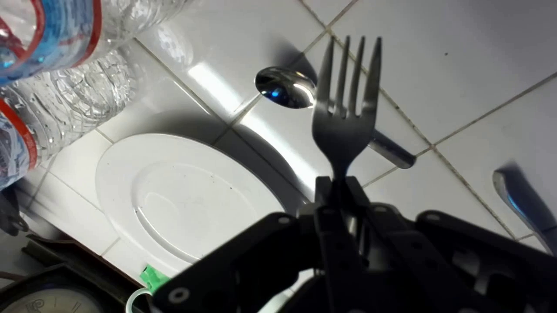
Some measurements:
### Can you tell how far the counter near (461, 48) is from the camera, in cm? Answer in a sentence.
The counter near (461, 48) is at a depth of 19.0 cm.

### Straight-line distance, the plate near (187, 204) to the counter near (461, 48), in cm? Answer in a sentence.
distance from the plate near (187, 204) to the counter near (461, 48) is roughly 26.1 cm

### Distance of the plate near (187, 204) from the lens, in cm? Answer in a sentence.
The range from the camera to the plate near (187, 204) is 31.5 cm.

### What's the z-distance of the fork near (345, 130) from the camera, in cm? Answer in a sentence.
Relative to the camera, the fork near (345, 130) sits at a depth of 14.8 cm.

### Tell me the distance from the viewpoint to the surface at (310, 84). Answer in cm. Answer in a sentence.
The estimated depth of the surface at (310, 84) from the camera is 21.8 cm.

